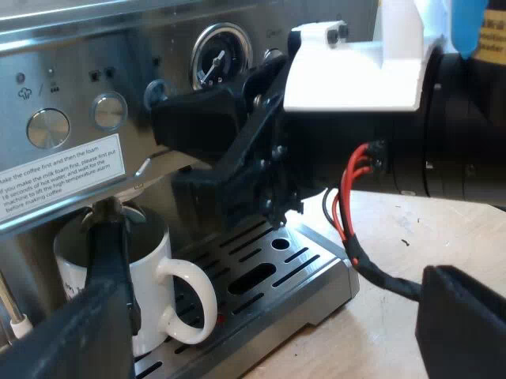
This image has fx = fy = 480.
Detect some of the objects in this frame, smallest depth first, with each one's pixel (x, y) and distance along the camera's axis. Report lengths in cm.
- silver espresso machine: [81, 80]; 21.9 cm
- black portafilter: [107, 227]; 28.0 cm
- white mug: [152, 267]; 33.4 cm

